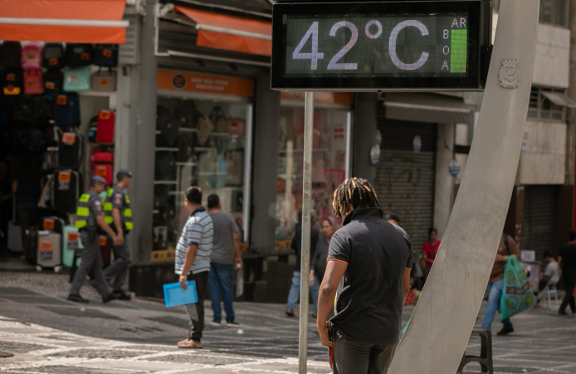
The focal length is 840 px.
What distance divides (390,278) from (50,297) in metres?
8.64

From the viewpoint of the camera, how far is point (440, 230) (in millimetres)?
22469

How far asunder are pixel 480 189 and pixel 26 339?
5.94 meters

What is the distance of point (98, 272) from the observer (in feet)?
39.7

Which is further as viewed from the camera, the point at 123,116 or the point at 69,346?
the point at 123,116

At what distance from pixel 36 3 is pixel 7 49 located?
1.11m

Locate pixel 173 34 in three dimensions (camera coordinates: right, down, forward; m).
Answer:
(-1.95, -2.58, 14.20)

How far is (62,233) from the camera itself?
550 inches

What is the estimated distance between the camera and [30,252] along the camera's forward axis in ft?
46.6

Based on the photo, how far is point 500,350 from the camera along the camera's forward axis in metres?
10.5

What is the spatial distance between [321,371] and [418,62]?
148 inches

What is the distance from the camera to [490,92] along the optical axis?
16.6 feet

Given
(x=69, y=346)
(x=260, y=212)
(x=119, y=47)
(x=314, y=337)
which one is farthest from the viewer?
(x=260, y=212)

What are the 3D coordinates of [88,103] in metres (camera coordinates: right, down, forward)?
(-3.38, -1.41, 14.19)

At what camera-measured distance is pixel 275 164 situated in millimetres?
16297

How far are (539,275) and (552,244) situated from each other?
7.53m

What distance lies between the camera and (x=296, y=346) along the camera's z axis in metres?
10.1

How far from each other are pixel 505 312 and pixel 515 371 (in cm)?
429

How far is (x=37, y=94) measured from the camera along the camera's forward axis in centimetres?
1416

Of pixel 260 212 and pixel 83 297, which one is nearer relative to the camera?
pixel 83 297

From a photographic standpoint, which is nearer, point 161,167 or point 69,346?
point 69,346

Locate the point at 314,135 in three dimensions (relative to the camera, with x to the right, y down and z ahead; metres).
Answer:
(0.58, -1.10, 18.08)

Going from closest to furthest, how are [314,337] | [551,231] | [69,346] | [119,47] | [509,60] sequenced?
1. [509,60]
2. [69,346]
3. [314,337]
4. [119,47]
5. [551,231]
